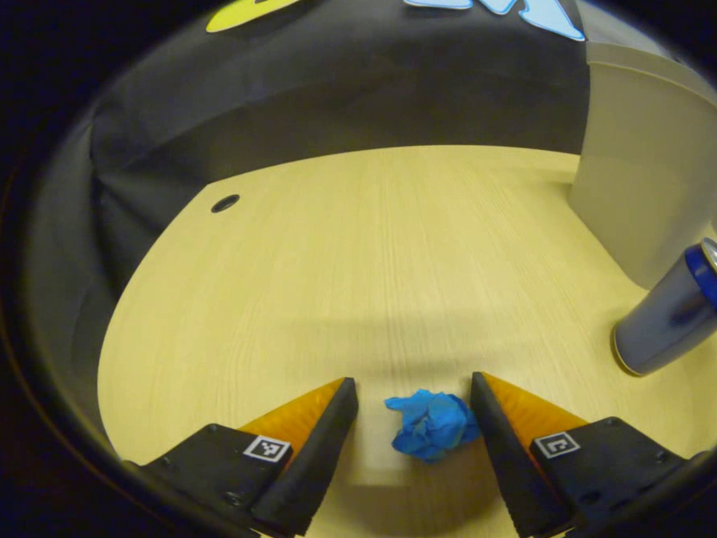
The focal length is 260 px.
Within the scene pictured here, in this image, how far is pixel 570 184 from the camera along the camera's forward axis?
0.954 feet

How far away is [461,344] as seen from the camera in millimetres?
162

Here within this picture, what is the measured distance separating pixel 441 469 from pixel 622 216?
31.1cm

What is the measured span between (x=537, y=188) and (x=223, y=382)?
1.499ft

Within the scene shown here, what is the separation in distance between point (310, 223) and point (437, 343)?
21.1 cm

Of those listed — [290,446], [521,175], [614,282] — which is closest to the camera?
[290,446]

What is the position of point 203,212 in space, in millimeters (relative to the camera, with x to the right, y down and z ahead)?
(-289, -116, 399)

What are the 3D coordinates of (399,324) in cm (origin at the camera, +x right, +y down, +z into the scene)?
(2.9, 4.7, 18.4)

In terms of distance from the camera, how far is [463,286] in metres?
0.197

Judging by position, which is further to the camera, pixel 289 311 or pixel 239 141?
pixel 239 141

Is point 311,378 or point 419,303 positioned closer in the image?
point 311,378

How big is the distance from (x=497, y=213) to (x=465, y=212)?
3.9 centimetres

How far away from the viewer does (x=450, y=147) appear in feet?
1.366

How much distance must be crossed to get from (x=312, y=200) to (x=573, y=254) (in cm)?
33.1

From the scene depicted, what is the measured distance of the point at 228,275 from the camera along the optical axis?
260 mm

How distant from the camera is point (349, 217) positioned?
29.4 cm

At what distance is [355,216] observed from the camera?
0.958ft

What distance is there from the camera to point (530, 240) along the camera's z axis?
0.221m

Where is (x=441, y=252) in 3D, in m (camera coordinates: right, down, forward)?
(0.077, -0.017, 0.230)

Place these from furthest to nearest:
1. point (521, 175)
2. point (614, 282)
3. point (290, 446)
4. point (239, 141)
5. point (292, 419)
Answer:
point (239, 141)
point (521, 175)
point (614, 282)
point (292, 419)
point (290, 446)

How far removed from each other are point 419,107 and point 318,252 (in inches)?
14.09

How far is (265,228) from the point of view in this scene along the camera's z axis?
1.017 ft

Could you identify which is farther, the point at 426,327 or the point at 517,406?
the point at 426,327
